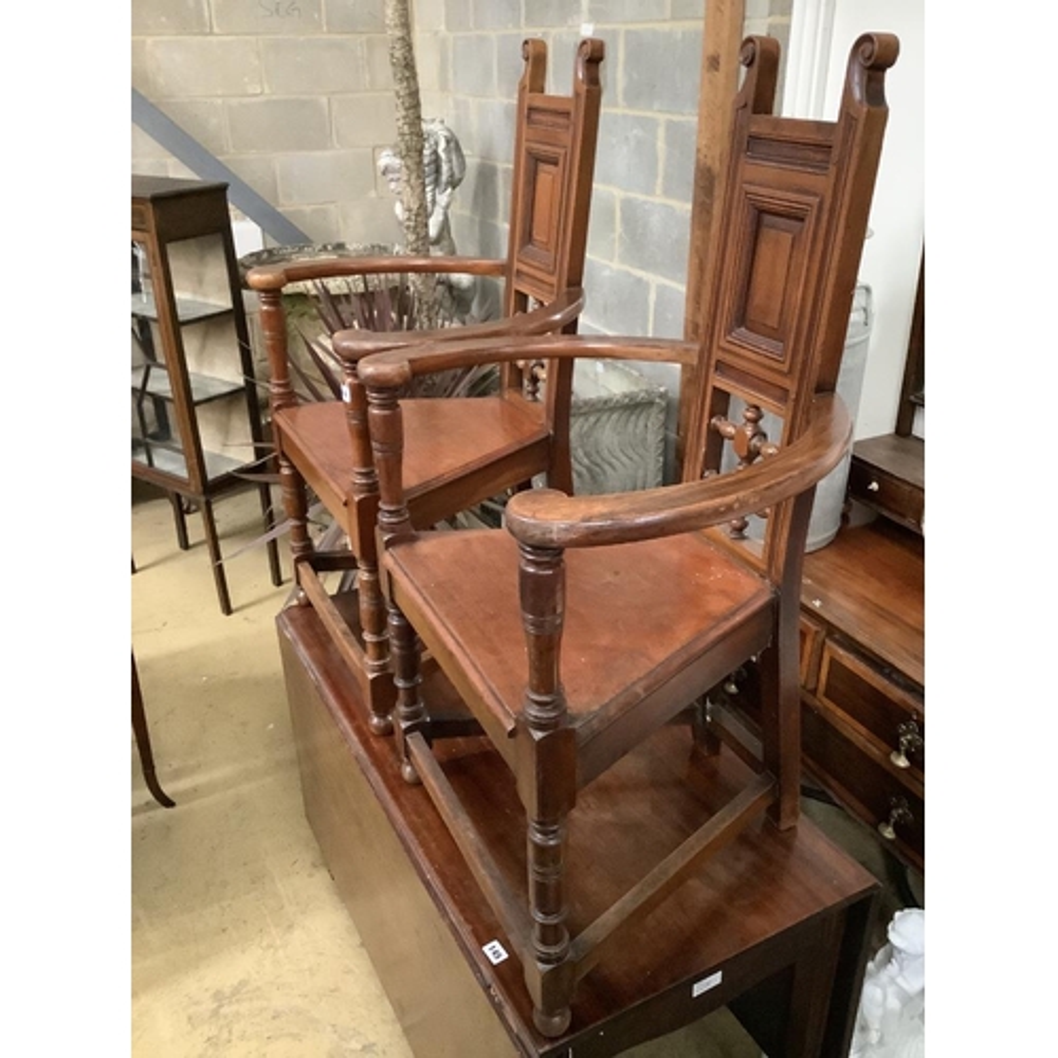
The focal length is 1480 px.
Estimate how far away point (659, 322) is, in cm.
338.4
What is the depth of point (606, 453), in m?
3.23
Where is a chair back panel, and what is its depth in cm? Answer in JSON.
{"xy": [786, 259], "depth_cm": 202.9}
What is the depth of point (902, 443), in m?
2.77
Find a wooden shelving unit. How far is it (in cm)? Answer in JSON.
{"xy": [191, 358], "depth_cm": 389.6}
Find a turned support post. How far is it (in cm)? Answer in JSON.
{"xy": [544, 786], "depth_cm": 178.3}
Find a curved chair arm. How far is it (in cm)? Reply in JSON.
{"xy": [684, 500], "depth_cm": 173.9}
